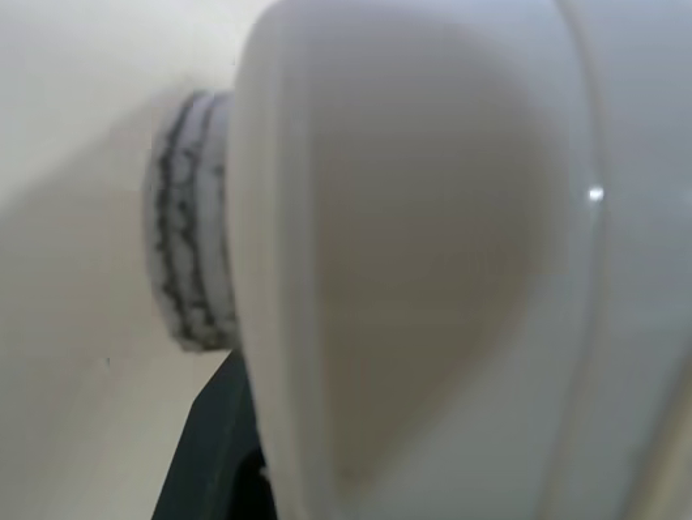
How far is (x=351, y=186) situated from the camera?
0.055 m

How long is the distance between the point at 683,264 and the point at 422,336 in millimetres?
32

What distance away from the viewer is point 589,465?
6.9 cm

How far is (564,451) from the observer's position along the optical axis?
0.070 metres

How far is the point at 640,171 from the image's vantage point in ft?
0.188

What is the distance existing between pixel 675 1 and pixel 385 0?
4.2 cm

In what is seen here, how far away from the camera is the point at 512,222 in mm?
60

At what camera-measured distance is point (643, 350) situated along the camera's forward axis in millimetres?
61

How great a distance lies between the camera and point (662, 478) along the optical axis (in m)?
0.062

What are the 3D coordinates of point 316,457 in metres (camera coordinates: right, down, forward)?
(-0.004, 0.025, 0.064)

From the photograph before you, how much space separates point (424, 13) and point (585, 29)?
0.023m

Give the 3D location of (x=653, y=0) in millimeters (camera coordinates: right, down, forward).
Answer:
(44, -37, 71)

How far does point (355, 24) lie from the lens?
6.4 centimetres

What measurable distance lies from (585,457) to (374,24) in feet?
0.211

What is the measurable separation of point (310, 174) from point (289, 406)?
2.7cm

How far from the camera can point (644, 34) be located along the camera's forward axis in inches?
2.65

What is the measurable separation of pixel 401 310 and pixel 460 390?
17 millimetres

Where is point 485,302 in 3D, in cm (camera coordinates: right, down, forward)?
(1.7, 0.5, 6.2)
